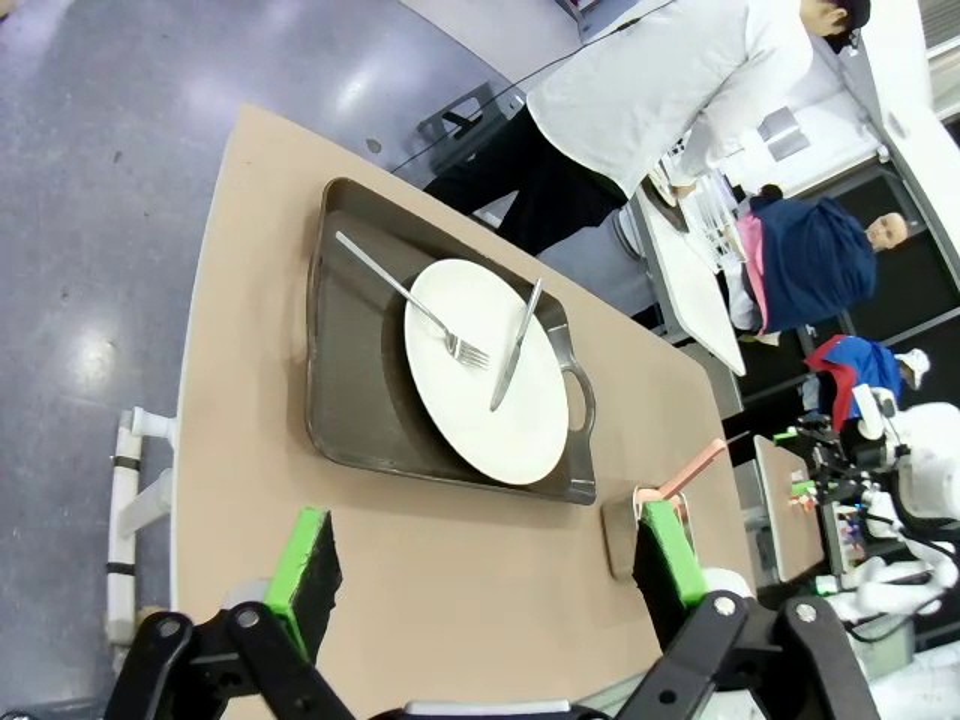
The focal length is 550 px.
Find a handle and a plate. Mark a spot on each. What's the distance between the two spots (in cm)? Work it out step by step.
Handle: at (368, 261), depth ≈ 48.2 cm
Plate: at (515, 443), depth ≈ 56.8 cm
Gap in the image plane ≈ 22.3 cm
Depth gap = 56.8 - 48.2 = 8.6 cm
Straight-line distance = sqrt(gap in the image plane^2 + depth gap^2) = sqrt(22.3^2 + 8.6^2) = 23.9 cm
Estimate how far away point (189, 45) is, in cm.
142.6
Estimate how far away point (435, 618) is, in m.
0.429
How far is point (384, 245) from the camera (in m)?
0.550
